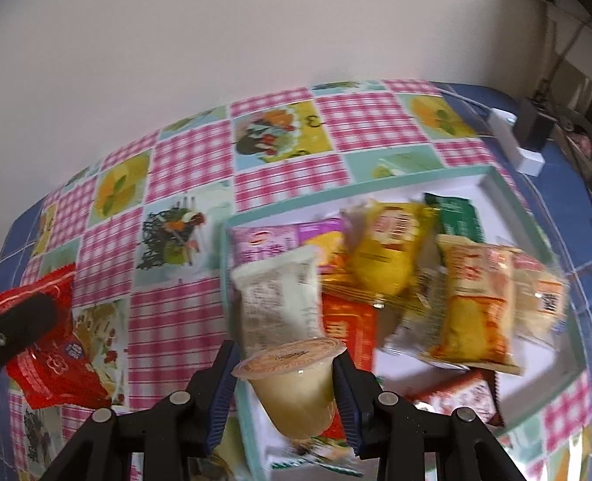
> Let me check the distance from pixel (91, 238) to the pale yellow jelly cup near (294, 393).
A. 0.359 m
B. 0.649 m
A
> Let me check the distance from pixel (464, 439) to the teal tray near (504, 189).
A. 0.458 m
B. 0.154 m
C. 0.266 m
C
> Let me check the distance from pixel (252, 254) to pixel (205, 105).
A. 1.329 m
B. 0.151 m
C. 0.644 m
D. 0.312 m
D
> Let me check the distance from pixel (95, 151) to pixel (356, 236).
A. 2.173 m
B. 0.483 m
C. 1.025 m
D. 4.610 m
B
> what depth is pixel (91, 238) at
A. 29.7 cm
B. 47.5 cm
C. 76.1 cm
A
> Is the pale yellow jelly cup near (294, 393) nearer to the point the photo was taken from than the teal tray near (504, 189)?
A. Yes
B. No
A
